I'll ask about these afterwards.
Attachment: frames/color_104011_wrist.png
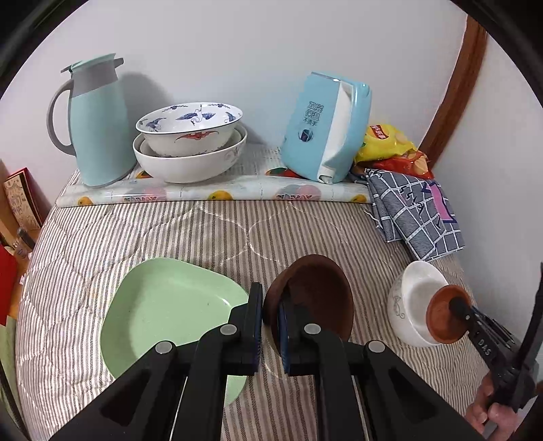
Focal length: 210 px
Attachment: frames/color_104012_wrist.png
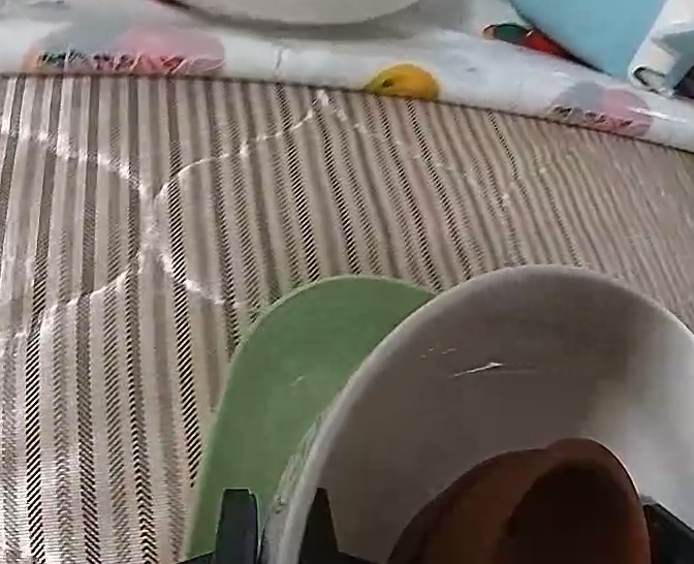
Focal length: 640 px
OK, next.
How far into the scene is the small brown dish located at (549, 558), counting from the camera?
12.4 cm
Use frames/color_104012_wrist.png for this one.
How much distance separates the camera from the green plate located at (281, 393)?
14.6 cm
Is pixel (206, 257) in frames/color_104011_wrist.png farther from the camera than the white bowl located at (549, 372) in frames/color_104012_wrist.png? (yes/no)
Yes
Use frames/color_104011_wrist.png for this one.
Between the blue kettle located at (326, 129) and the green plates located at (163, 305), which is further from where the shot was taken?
The blue kettle
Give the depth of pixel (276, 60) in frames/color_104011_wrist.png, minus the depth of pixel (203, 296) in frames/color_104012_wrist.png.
9.8 cm
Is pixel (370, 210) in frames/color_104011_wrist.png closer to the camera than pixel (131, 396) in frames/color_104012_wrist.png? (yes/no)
No
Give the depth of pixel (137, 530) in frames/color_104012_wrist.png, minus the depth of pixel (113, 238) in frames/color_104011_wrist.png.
-8.2 cm
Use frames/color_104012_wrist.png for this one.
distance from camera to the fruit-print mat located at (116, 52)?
23.3 cm
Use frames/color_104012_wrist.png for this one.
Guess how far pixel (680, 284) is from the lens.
30.1 cm
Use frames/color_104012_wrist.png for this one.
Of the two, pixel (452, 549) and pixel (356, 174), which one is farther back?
Pixel (356, 174)
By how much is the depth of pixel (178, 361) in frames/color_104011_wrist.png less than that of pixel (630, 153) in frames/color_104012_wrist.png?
28.7 cm
